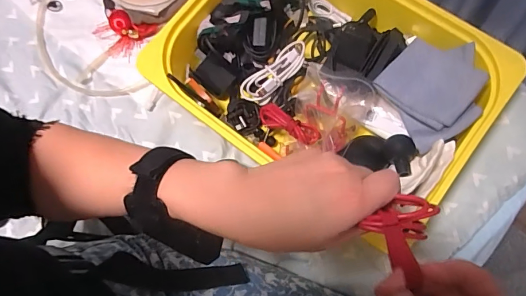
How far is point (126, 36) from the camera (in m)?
0.580
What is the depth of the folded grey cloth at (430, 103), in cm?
48.2
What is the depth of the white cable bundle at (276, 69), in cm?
54.7
